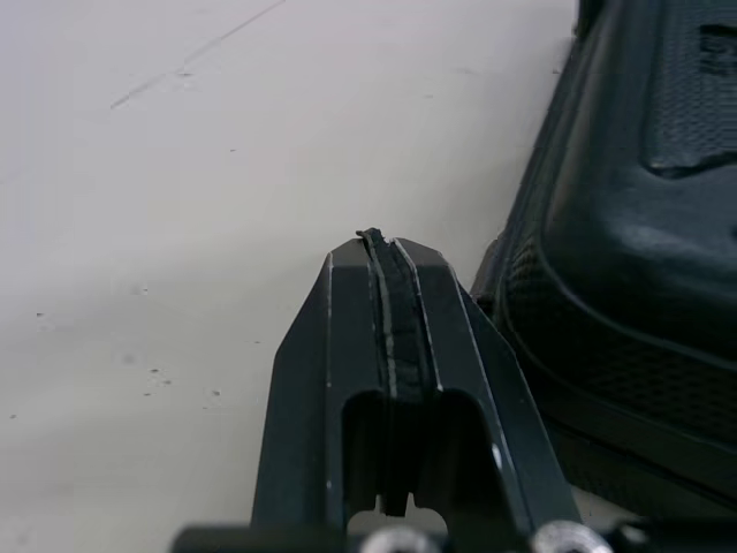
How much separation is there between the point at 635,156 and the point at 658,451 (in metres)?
0.046

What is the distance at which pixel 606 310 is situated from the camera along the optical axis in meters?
0.061

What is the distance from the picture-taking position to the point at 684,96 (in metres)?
0.081

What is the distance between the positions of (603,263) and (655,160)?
2.2 cm

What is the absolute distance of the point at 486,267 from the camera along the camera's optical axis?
97 millimetres

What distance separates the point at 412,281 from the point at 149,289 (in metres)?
0.070

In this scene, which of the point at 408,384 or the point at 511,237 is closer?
the point at 408,384

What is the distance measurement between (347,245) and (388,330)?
27 mm

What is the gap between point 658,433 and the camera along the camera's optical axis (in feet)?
0.215

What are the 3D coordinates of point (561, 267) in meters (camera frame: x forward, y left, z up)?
(0.065, -0.028, 0.001)

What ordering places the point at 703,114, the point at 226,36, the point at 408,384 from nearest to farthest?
the point at 408,384, the point at 703,114, the point at 226,36

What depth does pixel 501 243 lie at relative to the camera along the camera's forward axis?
97 millimetres

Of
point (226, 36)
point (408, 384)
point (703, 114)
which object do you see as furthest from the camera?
point (226, 36)

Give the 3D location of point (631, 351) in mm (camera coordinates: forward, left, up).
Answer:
(62, -36, -11)

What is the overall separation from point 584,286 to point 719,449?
0.031 meters

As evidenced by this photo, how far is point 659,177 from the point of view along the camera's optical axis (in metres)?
0.067

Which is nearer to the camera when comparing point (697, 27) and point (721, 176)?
point (721, 176)

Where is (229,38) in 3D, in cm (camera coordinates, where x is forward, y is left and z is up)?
(18.2, 5.7, 9.6)

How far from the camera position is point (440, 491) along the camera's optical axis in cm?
6.3

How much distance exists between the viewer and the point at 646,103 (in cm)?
8.1

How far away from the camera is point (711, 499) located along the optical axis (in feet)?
0.226

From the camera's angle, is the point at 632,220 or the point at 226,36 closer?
the point at 632,220

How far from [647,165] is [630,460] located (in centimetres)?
4.7
